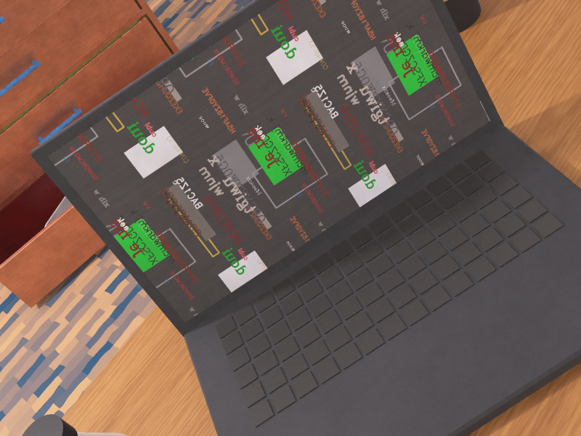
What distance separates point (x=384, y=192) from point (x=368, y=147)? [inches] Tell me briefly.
Just about 1.7 inches.
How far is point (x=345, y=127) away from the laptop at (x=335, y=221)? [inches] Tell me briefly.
Close to 3.2 inches.
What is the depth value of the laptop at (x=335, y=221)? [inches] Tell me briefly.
About 25.0 inches from the camera.
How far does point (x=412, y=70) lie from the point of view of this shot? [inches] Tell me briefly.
That's 23.6 inches.
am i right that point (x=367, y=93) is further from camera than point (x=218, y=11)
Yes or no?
no
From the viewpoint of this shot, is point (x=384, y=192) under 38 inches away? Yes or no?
yes
